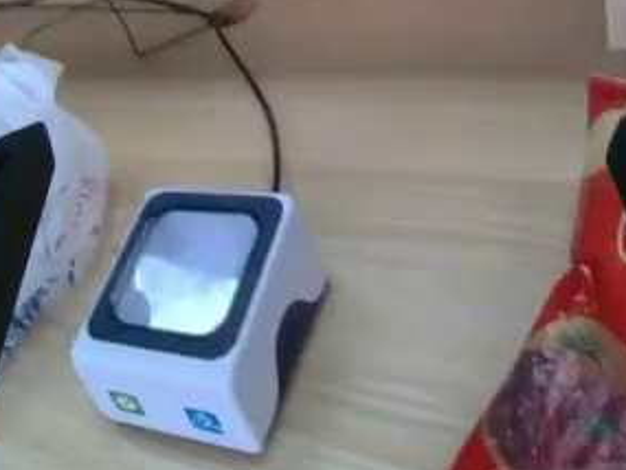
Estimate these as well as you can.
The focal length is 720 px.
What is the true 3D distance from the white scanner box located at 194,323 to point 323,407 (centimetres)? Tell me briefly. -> My estimate is 7.7 cm.
